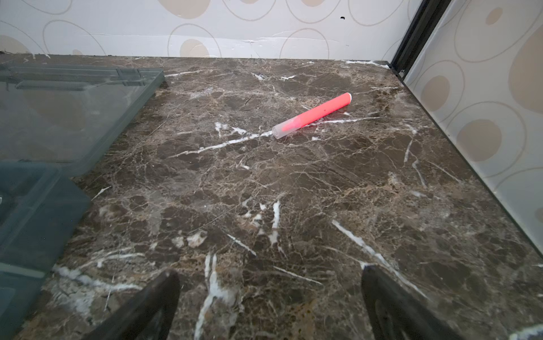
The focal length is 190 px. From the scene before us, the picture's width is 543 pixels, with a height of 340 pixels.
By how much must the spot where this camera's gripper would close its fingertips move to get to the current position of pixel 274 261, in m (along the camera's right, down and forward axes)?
(0.004, 0.021, 0.063)

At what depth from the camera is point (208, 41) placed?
37.1 cm

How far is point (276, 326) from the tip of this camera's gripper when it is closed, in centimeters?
6.6

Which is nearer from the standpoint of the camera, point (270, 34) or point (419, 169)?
point (419, 169)

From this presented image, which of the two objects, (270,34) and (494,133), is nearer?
(494,133)

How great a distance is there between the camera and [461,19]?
11.79 inches

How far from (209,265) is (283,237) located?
6.5cm

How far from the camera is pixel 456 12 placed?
30.7 centimetres

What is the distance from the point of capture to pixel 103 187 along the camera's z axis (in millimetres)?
189

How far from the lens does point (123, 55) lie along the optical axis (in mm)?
379

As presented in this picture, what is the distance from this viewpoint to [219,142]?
9.08 inches

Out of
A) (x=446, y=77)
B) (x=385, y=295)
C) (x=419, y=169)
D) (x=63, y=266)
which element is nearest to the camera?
(x=385, y=295)

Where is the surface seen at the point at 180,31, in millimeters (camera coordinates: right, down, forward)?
(-170, -240, 357)

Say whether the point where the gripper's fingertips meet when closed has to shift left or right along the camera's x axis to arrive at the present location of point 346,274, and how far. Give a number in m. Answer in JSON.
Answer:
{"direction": "right", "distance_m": 0.061}

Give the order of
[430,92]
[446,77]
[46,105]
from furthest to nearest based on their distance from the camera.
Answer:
[430,92], [446,77], [46,105]

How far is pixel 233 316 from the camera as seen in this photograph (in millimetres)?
136

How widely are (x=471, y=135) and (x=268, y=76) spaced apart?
32.3cm

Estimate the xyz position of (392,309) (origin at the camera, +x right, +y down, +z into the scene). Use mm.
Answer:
(46, 50, 73)

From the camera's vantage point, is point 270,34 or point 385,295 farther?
point 270,34

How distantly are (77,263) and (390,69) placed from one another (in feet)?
1.600

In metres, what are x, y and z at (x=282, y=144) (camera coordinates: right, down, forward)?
(0.014, -0.027, 0.232)

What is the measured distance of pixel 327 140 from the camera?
0.240m

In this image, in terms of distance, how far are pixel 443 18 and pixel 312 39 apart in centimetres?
21.9

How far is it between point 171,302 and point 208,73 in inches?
12.36

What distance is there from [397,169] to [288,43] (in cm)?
30.4

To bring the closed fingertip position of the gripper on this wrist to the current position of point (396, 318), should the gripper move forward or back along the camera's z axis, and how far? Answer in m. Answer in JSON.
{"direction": "back", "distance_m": 0.024}

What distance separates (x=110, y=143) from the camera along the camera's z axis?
20.8cm
